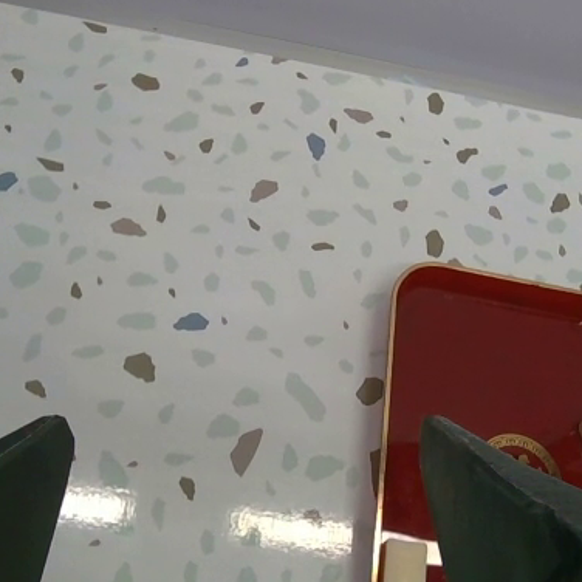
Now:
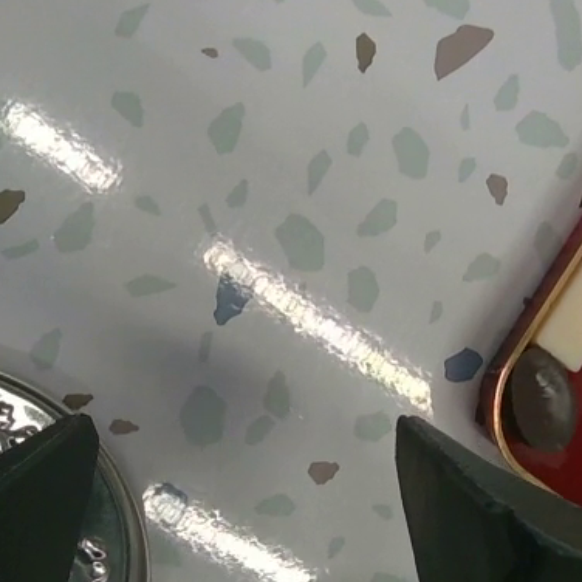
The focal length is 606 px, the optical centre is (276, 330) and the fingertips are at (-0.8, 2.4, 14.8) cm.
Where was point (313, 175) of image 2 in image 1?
[190, 580]
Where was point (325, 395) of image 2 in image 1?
out of view
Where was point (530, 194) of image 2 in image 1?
[336, 508]
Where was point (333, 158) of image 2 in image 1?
[198, 563]
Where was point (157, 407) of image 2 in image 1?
out of view
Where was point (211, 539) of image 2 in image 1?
out of view
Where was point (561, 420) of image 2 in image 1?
out of view
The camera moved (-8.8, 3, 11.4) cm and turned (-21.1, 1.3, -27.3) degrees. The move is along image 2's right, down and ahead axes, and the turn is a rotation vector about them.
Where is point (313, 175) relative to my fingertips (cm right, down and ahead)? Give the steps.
In image 1: (190, 580)
Lens distortion: small
With the camera's turn undone = (190, 580) rotated by (21.1, -1.3, 27.3) degrees = (134, 287)
Parallax in x = 134 − 313 = -179 px
Pixels from centre = 134 − 276 = -142 px
Depth = (focal length × move right − pixels from centre × move ahead) ÷ parallax = (606 × (-8.8) − (-142) × 11.4) ÷ (-179) = (-5332.8 − (-1618.8)) ÷ (-179) = -3714 ÷ (-179) = 20.7 cm
Right of the camera = (x − centre x) × depth ÷ focal length = (313 − 276) × 20.7 ÷ 606 = 1.3 cm
Down from the camera = (y − centre y) × depth ÷ focal length = (175 − 330) × 20.7 ÷ 606 = -5.3 cm
Offset = (right, down, depth) − fingertips = (1.3, -5.3, 20.7) − (-0.8, 2.4, 14.8) = (2.1, -7.7, 5.9) cm
Would the fingertips close on that exact spot? no
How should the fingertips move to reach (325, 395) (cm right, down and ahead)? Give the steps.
In image 1: out of view, so can't triangulate
Estimated depth ≈ 20.8 cm
Right of the camera = (x − centre x) × depth ÷ focal length = (325 − 276) × 20.8 ÷ 606 = 1.7 cm
Down from the camera = (y − centre y) × depth ÷ focal length = (395 − 330) × 20.8 ÷ 606 = 2.2 cm
Offset = (right, down, depth) − fingertips = (1.7, 2.2, 20.8) − (-0.8, 2.4, 14.8) = (2.5, -0.2, 6.0) cm
Would the fingertips close on that exact spot? no
